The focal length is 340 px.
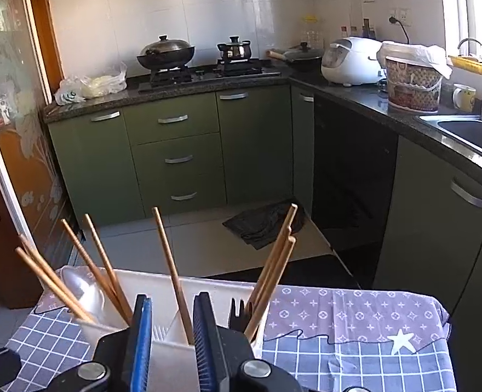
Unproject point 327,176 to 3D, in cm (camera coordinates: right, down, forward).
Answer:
(40.2, -9.4, 153.1)

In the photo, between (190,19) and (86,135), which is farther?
(190,19)

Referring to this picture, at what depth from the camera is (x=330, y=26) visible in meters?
1.94

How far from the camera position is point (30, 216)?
47.71 inches

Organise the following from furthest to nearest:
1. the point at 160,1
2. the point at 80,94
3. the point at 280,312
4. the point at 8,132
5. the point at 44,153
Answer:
the point at 160,1 → the point at 80,94 → the point at 44,153 → the point at 8,132 → the point at 280,312

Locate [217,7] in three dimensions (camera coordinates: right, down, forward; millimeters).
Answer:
(-90, -1216, 1941)

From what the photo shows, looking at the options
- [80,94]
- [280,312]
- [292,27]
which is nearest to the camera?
[280,312]

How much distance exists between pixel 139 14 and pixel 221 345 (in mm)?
2197

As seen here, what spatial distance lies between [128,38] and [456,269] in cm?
205.7

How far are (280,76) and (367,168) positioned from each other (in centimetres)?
77.9

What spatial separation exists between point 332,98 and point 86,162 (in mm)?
1254

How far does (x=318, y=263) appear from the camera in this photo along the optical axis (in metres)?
1.58

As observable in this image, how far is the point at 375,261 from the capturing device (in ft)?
3.94

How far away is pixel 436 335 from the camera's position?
36.3cm

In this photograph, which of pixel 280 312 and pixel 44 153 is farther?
pixel 44 153

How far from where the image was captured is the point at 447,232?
2.564ft

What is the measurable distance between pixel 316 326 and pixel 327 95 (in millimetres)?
1122

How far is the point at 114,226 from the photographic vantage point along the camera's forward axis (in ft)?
6.12

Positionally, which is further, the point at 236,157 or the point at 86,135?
the point at 236,157

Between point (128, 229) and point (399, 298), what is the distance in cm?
172.4

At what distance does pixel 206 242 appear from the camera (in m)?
1.82

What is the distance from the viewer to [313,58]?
69.47 inches

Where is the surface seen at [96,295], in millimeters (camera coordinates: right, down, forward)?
(-116, 82, 250)
